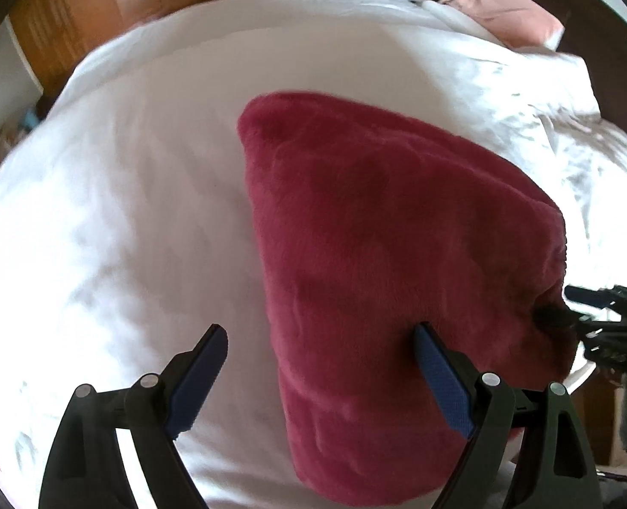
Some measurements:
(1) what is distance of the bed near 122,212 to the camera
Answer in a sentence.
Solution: It's roughly 23.1 cm from the lens.
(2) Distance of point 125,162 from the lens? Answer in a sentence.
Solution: It's roughly 24.1 cm from the lens.
